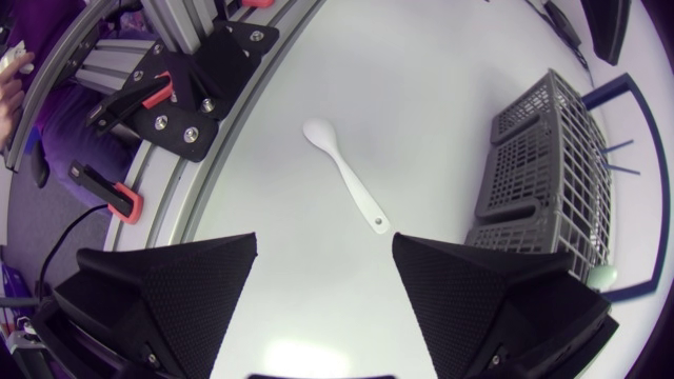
Input: distance camera the surface at <262, 68>
Answer in cm.
Output: The surface at <262, 68> appears at a camera distance of 21.7 centimetres.
Input: is the white spoon at <344, 173> behind the worktop at <442, 85> depth-wise
Output: No.
Input: Between the white spoon at <344, 173> and the worktop at <442, 85>, what's the distance (cm)?
Output: The distance from the white spoon at <344, 173> to the worktop at <442, 85> is 17.8 centimetres.
Input: how far apart the surface at <262, 68> and the surface at <344, 300>
Answer in cm.
Output: The direct distance between the surface at <262, 68> and the surface at <344, 300> works out to 23.5 centimetres.
Input: Relative to the surface at <185, 41>, how far back does the surface at <489, 10> sit (cm)?
Output: The front-to-back separation from the surface at <185, 41> back to the surface at <489, 10> is 23.0 centimetres.
Input: which is nearer, the surface at <441, 292> or the surface at <288, 344>
Output: In the depth comparison of the surface at <441, 292> and the surface at <288, 344>, the closer one is the surface at <441, 292>.
Input: Find the depth of the surface at <344, 300>. Answer in cm.
Output: By my estimate, the surface at <344, 300> is 19.6 centimetres from the camera.
Input: Depth of the surface at <268, 218> from the viewer (cm)?
Output: The estimated depth of the surface at <268, 218> from the camera is 21.0 centimetres.
